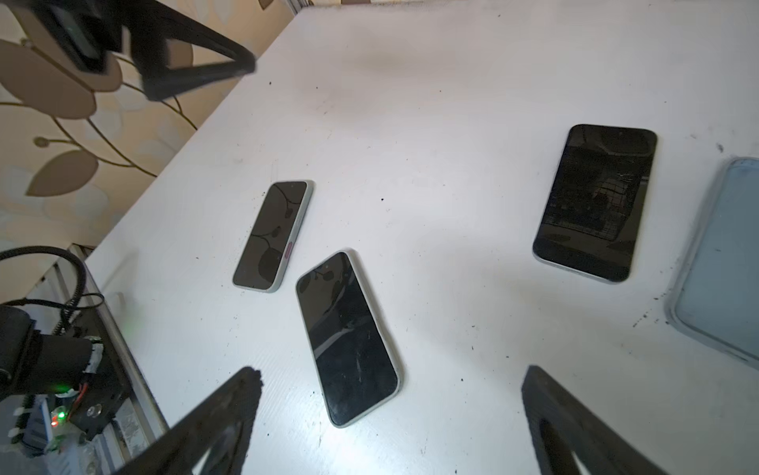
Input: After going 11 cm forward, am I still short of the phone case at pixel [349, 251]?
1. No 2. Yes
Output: 2
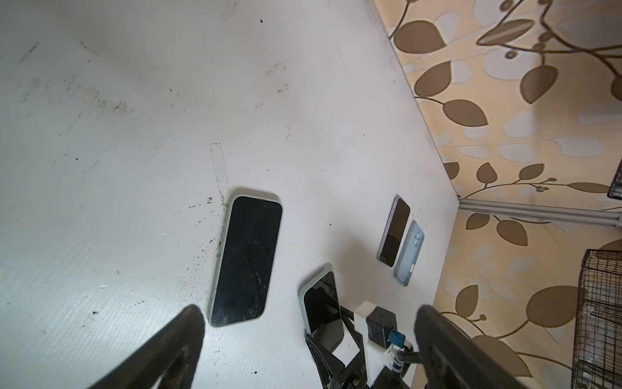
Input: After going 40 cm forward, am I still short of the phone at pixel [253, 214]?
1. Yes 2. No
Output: 2
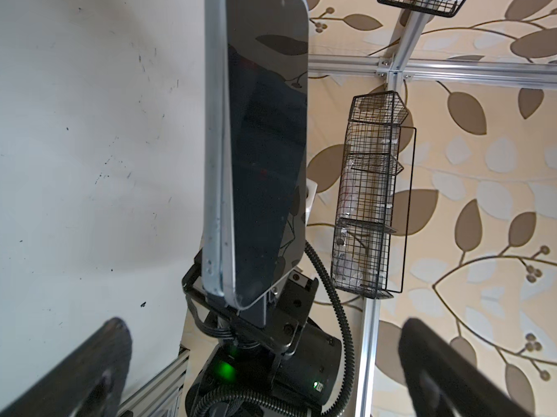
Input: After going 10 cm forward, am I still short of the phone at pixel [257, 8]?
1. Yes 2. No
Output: 2
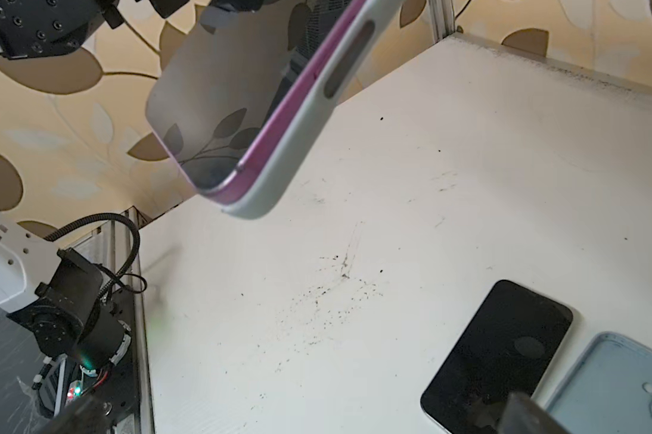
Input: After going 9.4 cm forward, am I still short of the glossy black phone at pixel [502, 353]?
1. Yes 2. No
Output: 1
